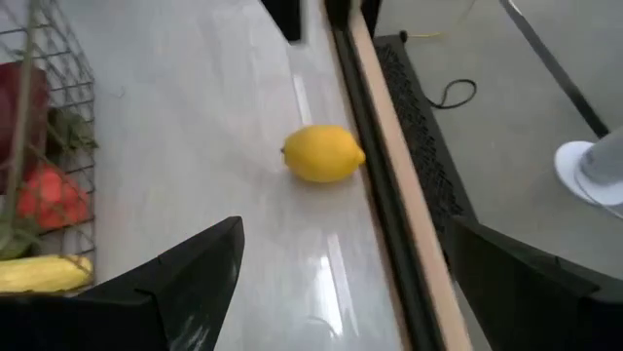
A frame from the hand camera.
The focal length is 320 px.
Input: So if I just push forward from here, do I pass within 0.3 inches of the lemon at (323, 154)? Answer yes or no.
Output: no
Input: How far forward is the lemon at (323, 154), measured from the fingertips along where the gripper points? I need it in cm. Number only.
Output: 15.9
